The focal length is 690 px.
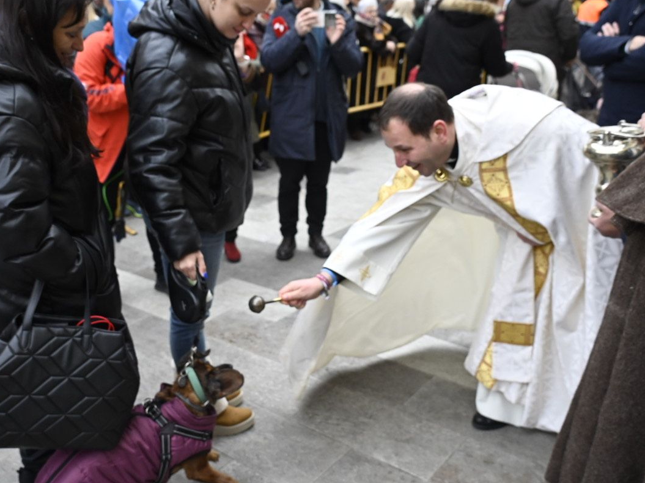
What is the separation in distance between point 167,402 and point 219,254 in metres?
0.77

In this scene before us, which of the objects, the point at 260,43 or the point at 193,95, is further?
the point at 260,43

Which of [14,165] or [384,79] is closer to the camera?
[14,165]

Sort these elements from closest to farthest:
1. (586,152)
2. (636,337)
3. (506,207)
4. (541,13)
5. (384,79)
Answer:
1. (636,337)
2. (586,152)
3. (506,207)
4. (541,13)
5. (384,79)

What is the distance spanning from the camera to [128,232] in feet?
17.8

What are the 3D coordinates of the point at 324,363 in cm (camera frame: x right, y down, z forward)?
(1, 57, 319)

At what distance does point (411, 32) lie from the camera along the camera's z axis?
8904 millimetres

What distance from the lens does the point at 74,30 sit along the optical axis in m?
2.02

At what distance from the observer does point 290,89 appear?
4678mm

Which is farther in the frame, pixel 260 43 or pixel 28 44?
pixel 260 43

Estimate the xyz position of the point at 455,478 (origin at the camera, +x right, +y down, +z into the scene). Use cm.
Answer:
(52, 92, 269)

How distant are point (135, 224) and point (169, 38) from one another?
11.1 ft

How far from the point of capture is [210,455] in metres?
2.60

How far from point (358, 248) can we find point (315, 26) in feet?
7.32

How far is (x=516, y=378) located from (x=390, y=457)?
619 millimetres

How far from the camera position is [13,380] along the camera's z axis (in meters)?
1.95

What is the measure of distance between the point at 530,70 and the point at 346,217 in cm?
195

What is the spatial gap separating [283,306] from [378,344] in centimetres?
102

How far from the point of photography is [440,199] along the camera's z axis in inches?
111

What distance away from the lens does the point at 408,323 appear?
11.2 feet

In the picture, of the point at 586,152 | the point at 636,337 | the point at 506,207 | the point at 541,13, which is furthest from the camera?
the point at 541,13

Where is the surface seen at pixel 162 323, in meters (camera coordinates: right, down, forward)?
(-0.93, 0.47, 3.96)

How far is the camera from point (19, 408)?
198cm
